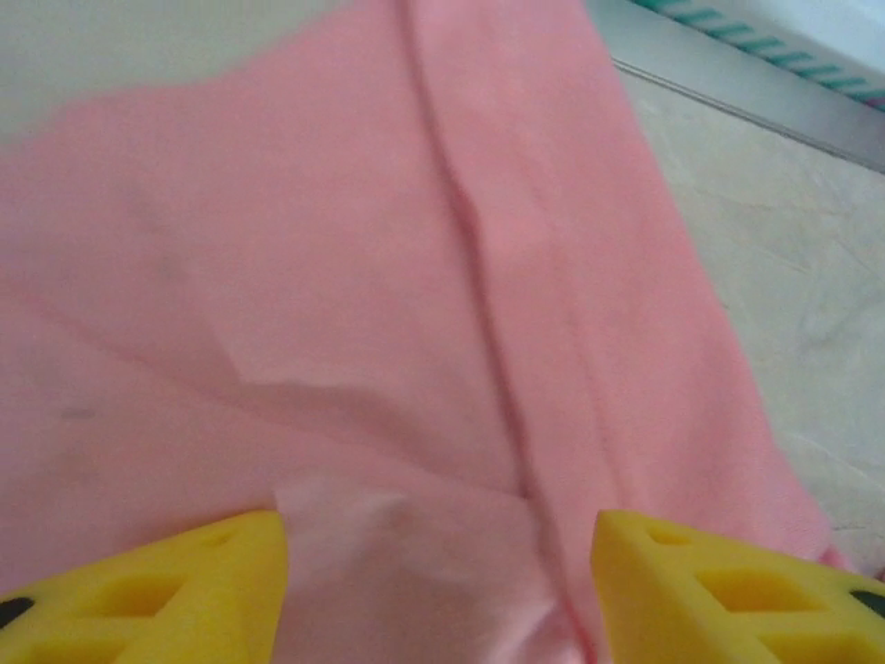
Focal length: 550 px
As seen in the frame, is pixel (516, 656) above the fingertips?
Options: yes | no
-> no
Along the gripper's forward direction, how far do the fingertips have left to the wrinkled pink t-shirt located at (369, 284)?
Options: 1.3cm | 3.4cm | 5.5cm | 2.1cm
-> 3.4cm
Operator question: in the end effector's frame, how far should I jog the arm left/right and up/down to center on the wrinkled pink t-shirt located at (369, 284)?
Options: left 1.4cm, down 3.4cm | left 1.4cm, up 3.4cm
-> left 1.4cm, up 3.4cm
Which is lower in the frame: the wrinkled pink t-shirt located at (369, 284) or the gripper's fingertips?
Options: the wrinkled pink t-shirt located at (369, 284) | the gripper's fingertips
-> the gripper's fingertips
